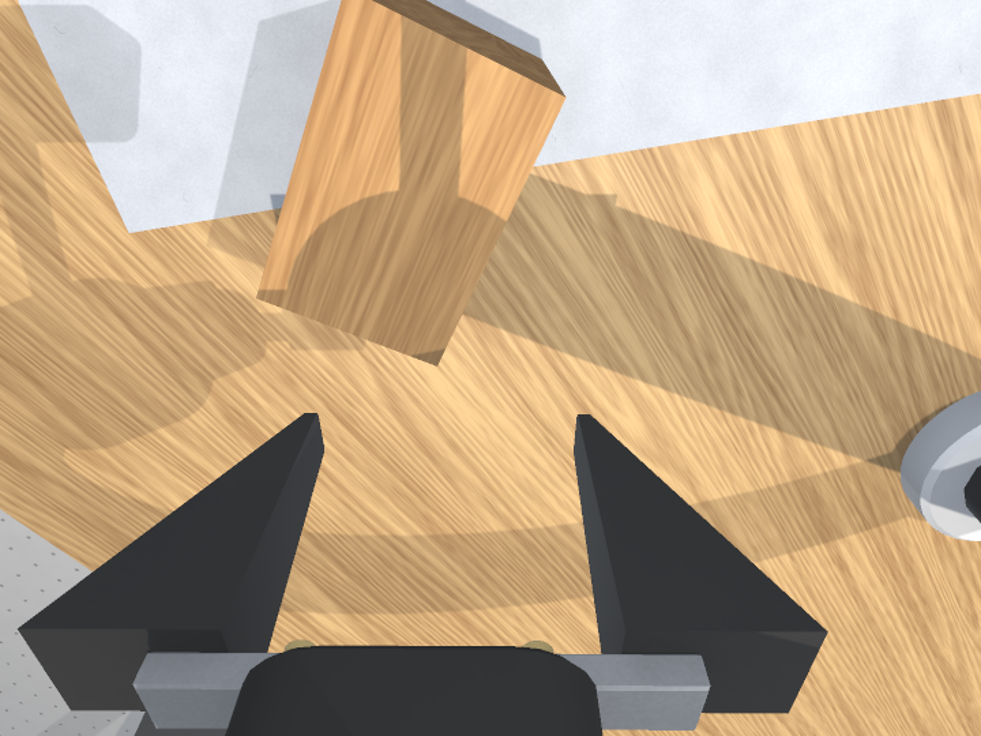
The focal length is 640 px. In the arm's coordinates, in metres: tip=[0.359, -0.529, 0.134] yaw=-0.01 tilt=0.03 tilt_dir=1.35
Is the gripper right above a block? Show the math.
Block: pixel (406, 173)
Where the gripper would land: (464, 237)
Offset right in the picture ≈ -0.012 m
Offset up in the picture ≈ 0.049 m
Picture right, in the arm's axes = (cos(yaw), sin(yaw)) = (cos(-0.01), sin(-0.01)) = (1.000, -0.010)
Picture up, in the arm's axes = (-sin(yaw), cos(yaw)) = (0.010, 1.000)
Move = offset right * picture right + offset up * picture up = -0.012 * (1.000, -0.010) + 0.049 * (0.010, 1.000) = (-0.012, 0.049) m
New position = tip + move = (0.359, -0.529) + (-0.012, 0.049) = (0.347, -0.480) m
Distance to move = sqrt((-0.012)^2 + 0.049^2) = 0.050 m
Lined up (within 0.02 m)? 0.050 >= 0.02, so no
